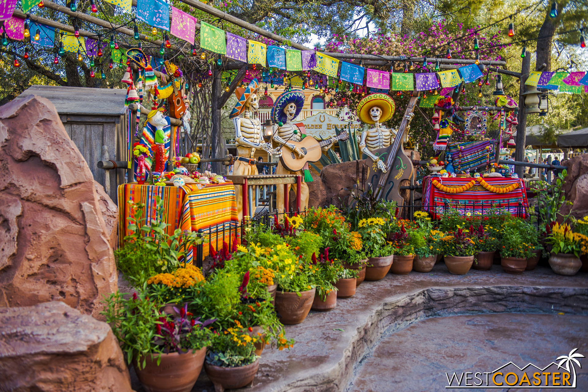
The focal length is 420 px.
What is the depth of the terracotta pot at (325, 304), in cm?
387.7
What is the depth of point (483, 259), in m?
5.395
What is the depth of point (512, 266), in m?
5.234
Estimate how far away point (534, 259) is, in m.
5.410
